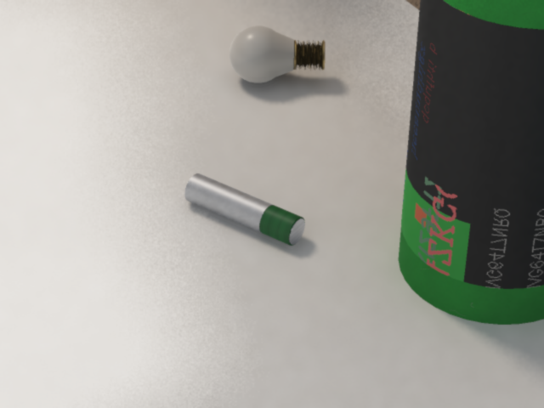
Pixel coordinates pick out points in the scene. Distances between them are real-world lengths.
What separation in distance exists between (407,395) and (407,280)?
5.5 centimetres

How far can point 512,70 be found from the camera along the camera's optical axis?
1.637 ft

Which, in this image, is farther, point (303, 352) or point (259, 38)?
point (259, 38)

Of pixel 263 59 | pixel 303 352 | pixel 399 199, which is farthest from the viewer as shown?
pixel 263 59

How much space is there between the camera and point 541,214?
53.0 cm

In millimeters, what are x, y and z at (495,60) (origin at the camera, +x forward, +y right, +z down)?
(499, 65, -42)

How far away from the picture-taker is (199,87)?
66.5cm

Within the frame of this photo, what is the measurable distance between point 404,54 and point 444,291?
159 millimetres

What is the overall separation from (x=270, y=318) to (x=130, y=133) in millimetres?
116

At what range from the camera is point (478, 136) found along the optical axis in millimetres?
516

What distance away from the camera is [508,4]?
487 millimetres

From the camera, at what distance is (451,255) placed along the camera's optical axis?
54.6 cm

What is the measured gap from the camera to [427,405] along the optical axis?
52.4cm

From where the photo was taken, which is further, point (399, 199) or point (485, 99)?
point (399, 199)

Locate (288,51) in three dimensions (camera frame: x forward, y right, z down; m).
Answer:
(0.658, 0.006, -0.058)

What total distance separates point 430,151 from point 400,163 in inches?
3.71

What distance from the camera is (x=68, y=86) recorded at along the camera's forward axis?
2.177 feet

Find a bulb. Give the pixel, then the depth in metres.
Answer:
[271,54], 0.655 metres
